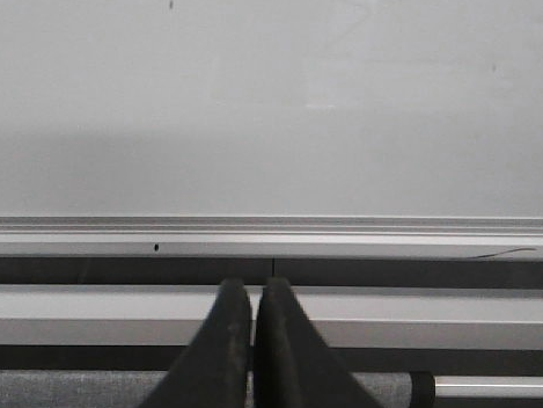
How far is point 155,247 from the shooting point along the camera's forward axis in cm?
27.3

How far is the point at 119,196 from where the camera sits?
25.1cm

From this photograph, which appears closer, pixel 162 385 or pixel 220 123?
pixel 162 385

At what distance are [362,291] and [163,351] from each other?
115 mm

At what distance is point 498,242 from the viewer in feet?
0.838

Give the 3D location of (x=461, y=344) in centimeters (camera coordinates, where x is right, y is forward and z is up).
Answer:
(9.4, 29.5, -6.9)

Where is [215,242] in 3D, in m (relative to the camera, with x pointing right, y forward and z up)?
(-0.026, 0.263, -0.018)

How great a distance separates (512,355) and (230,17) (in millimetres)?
229

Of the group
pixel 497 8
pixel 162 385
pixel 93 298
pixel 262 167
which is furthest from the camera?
pixel 93 298

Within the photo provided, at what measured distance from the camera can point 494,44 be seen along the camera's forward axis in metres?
0.212

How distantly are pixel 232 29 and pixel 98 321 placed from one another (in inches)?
6.65

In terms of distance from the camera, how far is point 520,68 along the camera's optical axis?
21.7 centimetres

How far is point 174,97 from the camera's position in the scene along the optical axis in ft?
0.727

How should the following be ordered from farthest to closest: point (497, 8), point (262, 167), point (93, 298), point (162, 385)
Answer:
point (93, 298) → point (262, 167) → point (497, 8) → point (162, 385)

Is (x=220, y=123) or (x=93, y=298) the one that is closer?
(x=220, y=123)

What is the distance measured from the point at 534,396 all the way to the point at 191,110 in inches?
9.90

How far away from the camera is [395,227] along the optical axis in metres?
0.261

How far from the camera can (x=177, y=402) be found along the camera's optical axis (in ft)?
0.237

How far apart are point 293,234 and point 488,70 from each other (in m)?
0.105

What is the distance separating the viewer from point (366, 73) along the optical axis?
0.218 m

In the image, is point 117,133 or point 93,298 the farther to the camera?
point 93,298

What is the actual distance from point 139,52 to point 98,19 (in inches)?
0.75

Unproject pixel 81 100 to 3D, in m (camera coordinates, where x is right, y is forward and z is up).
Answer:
(-0.077, 0.228, 0.042)
